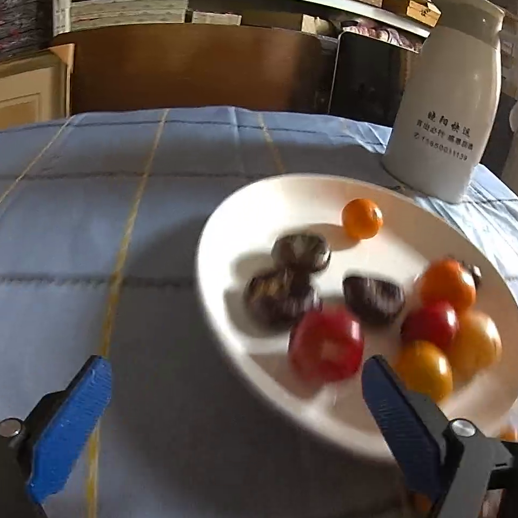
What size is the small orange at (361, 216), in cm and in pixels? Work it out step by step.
True size ≈ 3.7 cm
Edge pixels: (357, 197), (366, 239)
Size in the image = √((366 - 357)² + (239 - 197)²) = 43 px
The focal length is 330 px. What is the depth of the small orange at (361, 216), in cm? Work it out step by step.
Depth = focal length × true size / size in the image = 330 × 3.7 / 43 = 28.4 cm
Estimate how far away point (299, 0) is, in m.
0.891
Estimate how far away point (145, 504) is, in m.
0.124
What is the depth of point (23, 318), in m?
0.191
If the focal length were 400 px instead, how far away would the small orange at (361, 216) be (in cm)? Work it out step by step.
Depth = focal length × true size / size in the image = 400 × 3.7 / 43 = 34.4 cm
